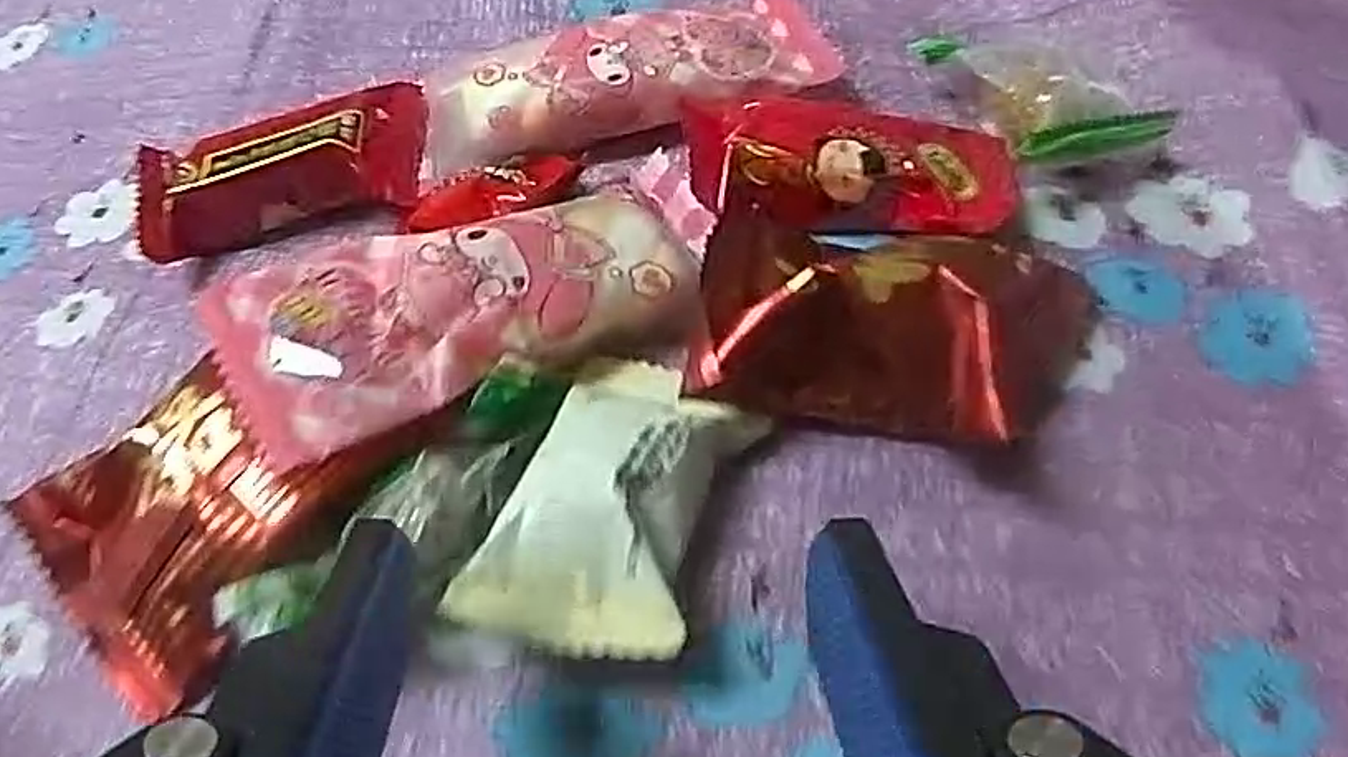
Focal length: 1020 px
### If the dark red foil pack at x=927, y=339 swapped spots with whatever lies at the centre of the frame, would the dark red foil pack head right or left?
left

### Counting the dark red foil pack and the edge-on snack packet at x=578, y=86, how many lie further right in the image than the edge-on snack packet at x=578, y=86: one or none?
one

